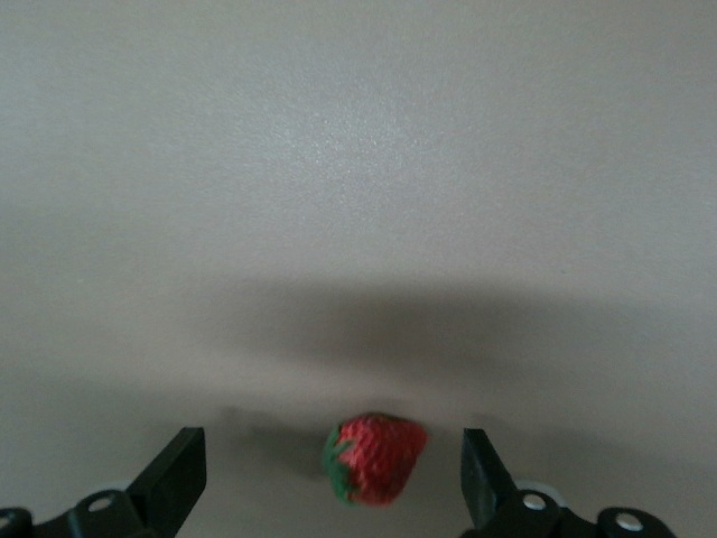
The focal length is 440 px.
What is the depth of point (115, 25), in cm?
16.0
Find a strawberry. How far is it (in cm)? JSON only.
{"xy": [372, 451], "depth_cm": 15.1}
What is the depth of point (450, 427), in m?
0.17
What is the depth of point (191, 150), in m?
0.16
